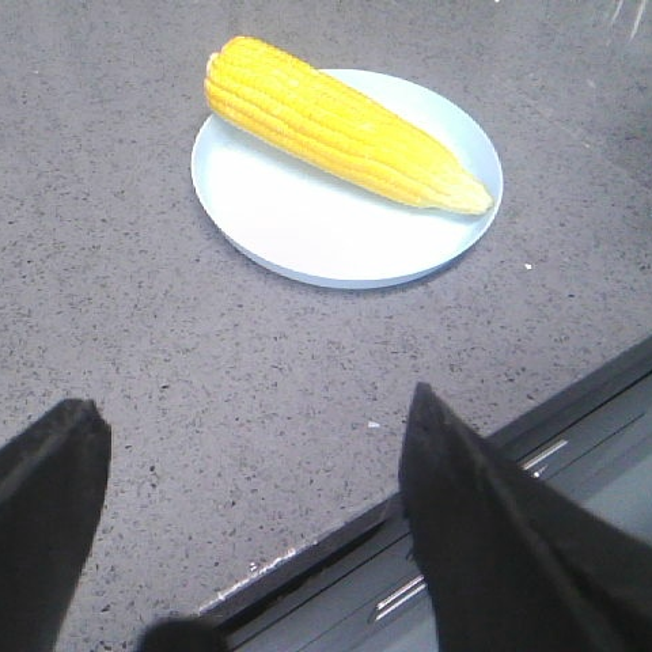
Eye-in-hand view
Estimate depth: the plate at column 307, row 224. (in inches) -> Roughly 15.0 in
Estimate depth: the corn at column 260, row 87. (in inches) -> Roughly 15.0 in
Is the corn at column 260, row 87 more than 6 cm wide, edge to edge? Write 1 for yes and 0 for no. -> 0
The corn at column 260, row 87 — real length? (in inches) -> Roughly 7.2 in
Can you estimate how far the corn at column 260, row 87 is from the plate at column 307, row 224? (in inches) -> Roughly 3.3 in
